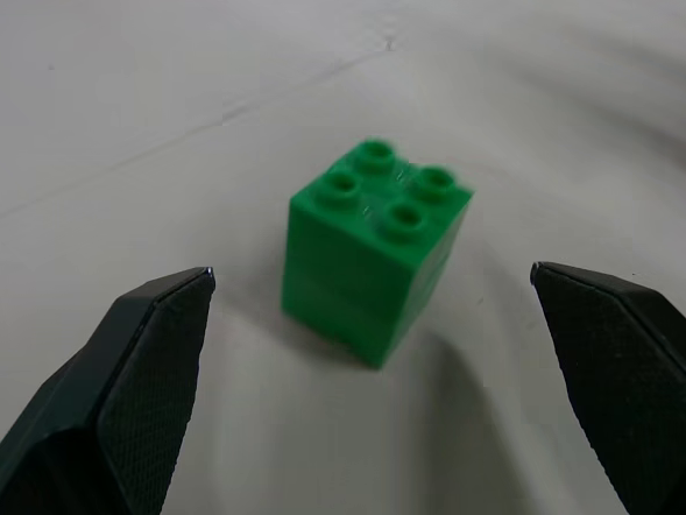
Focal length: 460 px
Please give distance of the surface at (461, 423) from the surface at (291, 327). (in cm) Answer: 5.2 centimetres.
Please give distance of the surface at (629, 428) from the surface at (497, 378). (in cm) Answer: 5.6 centimetres.
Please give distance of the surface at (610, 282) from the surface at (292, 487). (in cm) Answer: 7.6 centimetres.
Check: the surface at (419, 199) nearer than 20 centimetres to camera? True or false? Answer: True.
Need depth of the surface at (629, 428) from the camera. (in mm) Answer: 69 millimetres.
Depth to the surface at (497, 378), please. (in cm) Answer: 12.4 centimetres.
